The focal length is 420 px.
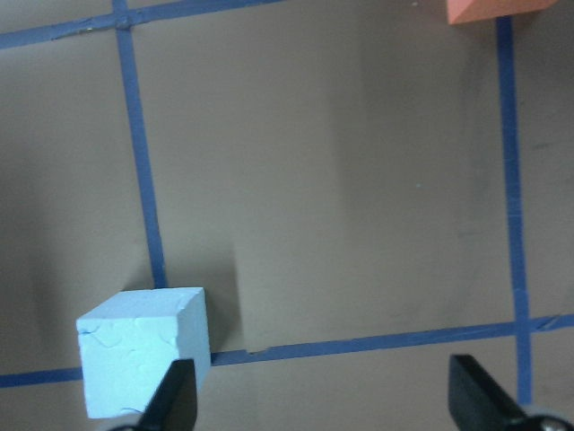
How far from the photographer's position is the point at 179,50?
0.275 m

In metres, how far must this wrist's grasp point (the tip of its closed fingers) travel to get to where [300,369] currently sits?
0.146

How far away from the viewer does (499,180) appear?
273mm

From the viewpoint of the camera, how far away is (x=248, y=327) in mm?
295

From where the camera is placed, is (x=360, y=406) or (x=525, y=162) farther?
(x=360, y=406)

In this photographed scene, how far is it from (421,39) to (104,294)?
0.909 ft

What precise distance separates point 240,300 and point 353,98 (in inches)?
6.20

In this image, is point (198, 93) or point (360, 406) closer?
point (198, 93)

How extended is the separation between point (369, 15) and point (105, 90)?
18.1 cm

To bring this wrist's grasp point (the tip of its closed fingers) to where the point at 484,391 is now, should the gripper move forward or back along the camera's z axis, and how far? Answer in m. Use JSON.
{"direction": "back", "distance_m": 0.041}

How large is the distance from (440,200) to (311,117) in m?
0.102

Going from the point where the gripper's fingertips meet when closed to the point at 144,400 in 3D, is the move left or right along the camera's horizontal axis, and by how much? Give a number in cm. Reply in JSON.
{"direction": "left", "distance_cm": 9.5}

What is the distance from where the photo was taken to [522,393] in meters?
0.290

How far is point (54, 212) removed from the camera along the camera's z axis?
11.53 inches

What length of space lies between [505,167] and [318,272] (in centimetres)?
14.1

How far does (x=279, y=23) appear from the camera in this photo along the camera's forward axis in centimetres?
26.9

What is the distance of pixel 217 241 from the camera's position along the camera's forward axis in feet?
0.950

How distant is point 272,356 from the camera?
297 mm

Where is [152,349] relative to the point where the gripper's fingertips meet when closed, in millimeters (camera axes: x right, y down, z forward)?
(-89, 19, 78)

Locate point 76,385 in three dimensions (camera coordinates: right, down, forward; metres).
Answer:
(-0.158, 0.126, 0.309)

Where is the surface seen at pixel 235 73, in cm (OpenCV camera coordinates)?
(-3.5, -9.4, 27.5)

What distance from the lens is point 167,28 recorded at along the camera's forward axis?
0.273 meters

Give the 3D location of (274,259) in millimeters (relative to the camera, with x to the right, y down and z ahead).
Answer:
(-10, 31, 289)

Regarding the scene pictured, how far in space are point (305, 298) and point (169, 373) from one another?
16.5cm
